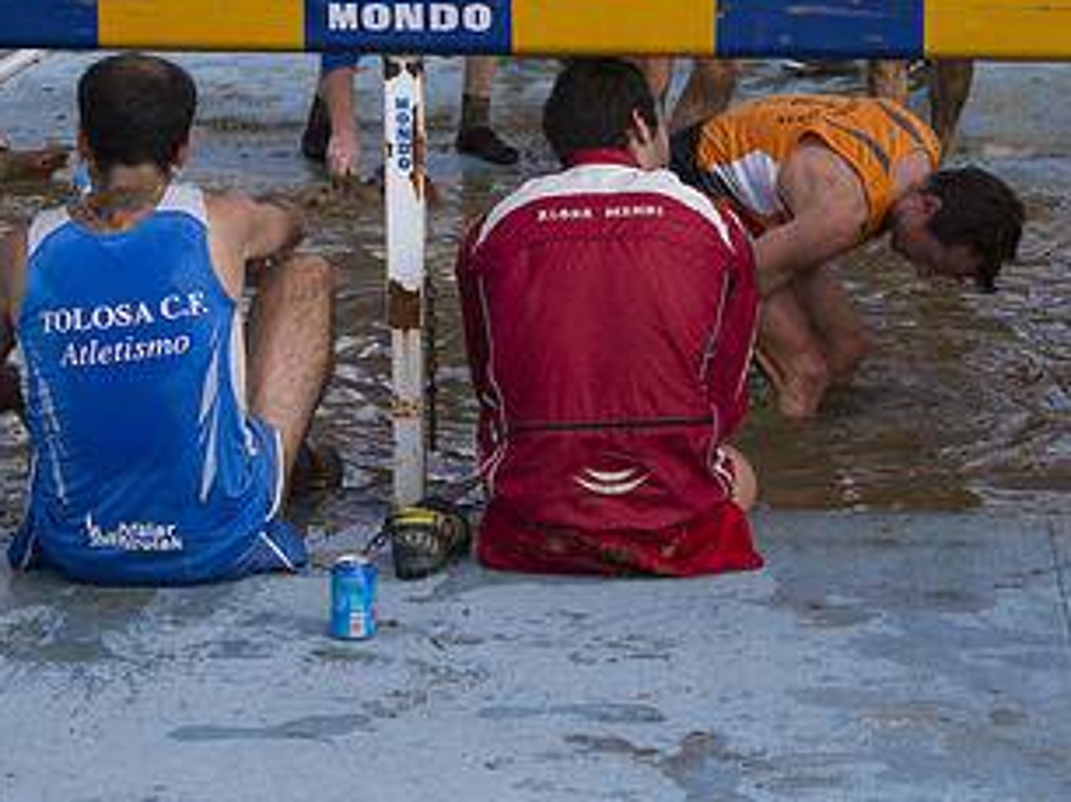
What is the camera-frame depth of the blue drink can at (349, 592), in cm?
487.9
